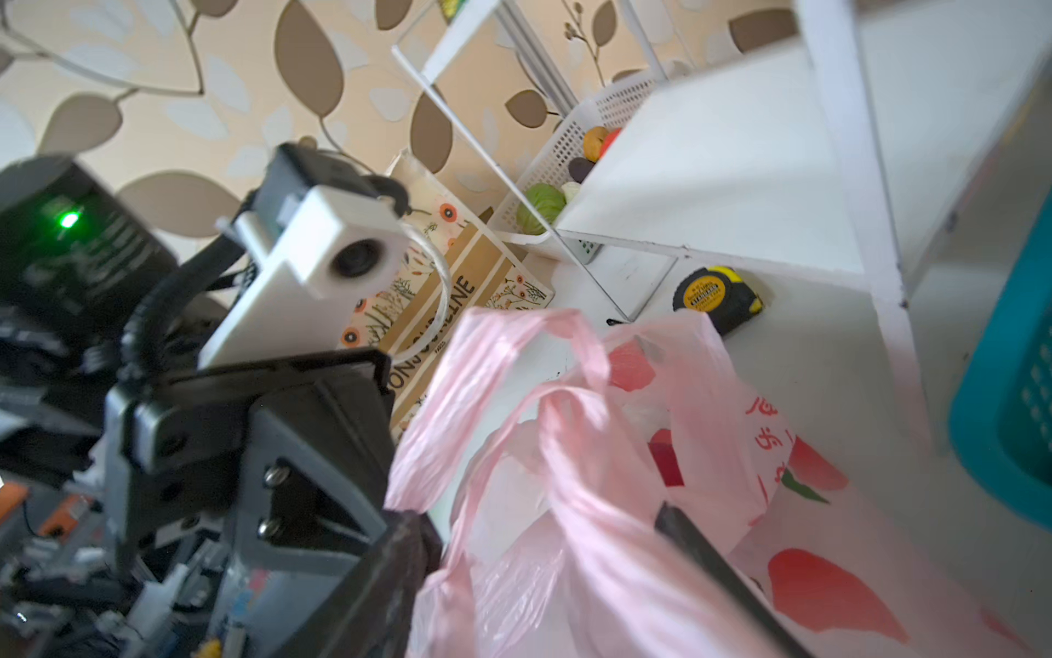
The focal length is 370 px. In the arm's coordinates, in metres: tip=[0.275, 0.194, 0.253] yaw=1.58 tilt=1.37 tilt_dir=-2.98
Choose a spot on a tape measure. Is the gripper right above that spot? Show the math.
Tape measure: at (714, 294)
Going straight down, the gripper lands at: (673, 604)
Offset right in the image ~ 0.066 m
Offset up in the image ~ 0.252 m
Image right, in the arm's axes = (cos(yaw), sin(yaw)) = (cos(1.58), sin(1.58)) = (-0.009, 1.000)
Image up, in the arm's axes = (-sin(yaw), cos(yaw)) = (-1.000, -0.009)
Move = offset right * image right + offset up * image up = 0.066 * (-0.009, 1.000) + 0.252 * (-1.000, -0.009) = (-0.253, 0.064) m
New position = tip + move = (0.275, 0.194) + (-0.253, 0.064) = (0.022, 0.258) m
Length of the move = sqrt((-0.253)**2 + 0.064**2) = 0.261 m
Lined up (within 0.02 m)? 0.261 >= 0.02, so no
